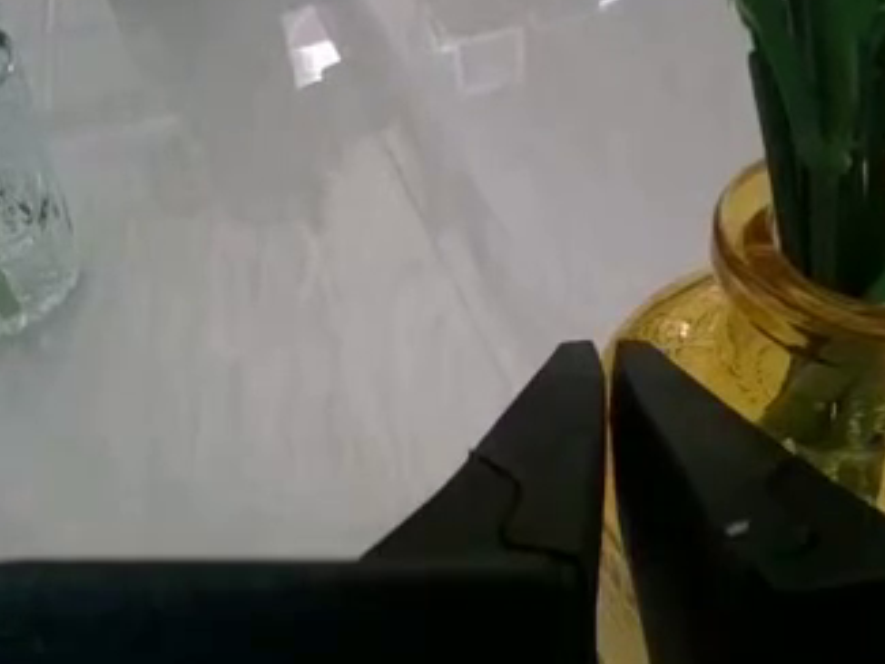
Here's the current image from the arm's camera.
finger-to-yellow vase gap (millimeters) = 32
